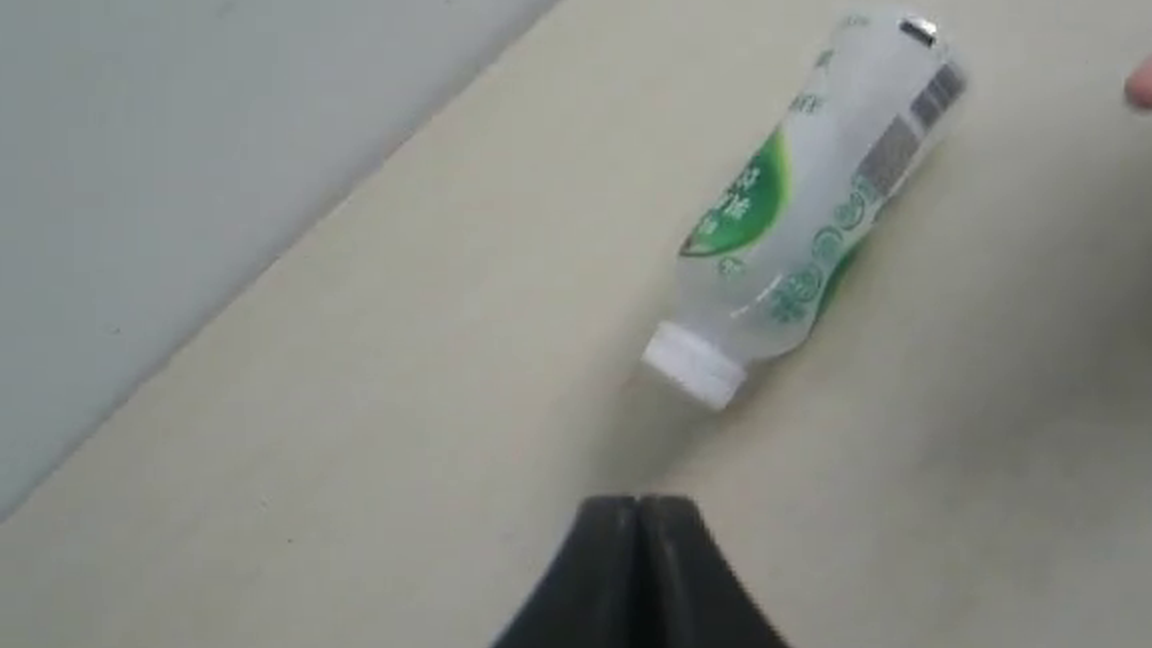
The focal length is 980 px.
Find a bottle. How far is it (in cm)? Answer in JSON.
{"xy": [767, 257], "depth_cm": 37.8}
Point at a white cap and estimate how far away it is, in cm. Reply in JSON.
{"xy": [677, 351], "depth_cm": 38.6}
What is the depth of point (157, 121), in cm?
49.3
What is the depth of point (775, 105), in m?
0.483
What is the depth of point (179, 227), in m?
0.540
